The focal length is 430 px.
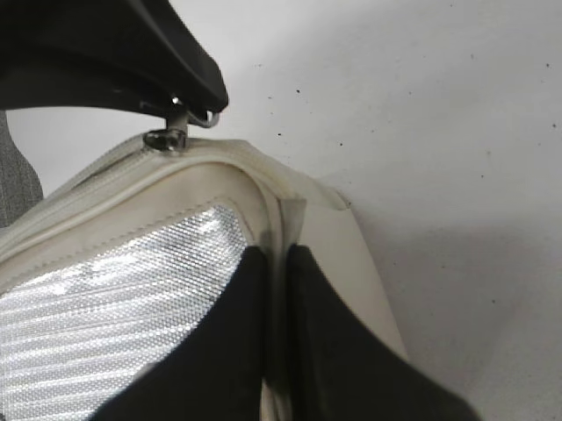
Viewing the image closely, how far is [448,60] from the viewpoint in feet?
0.750

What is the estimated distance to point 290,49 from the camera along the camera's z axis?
26.2cm

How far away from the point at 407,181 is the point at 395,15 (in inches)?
3.66

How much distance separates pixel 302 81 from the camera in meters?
0.259

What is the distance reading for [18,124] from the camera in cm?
34.9

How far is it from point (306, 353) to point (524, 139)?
190 millimetres

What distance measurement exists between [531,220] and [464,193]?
3.2cm

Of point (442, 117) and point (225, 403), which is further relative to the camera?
point (442, 117)

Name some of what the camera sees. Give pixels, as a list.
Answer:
- slider [164,138]

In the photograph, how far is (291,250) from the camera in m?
0.114

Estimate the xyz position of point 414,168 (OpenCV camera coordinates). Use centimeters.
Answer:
(7.1, -1.4, 23.2)

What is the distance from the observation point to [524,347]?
0.208 meters

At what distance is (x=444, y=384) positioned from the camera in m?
0.221

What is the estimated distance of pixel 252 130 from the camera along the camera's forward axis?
269 millimetres

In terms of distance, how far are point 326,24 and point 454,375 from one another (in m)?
0.205

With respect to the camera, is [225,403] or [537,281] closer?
[225,403]

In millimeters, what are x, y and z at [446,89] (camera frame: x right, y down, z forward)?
(86, -55, 228)

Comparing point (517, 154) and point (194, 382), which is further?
point (517, 154)
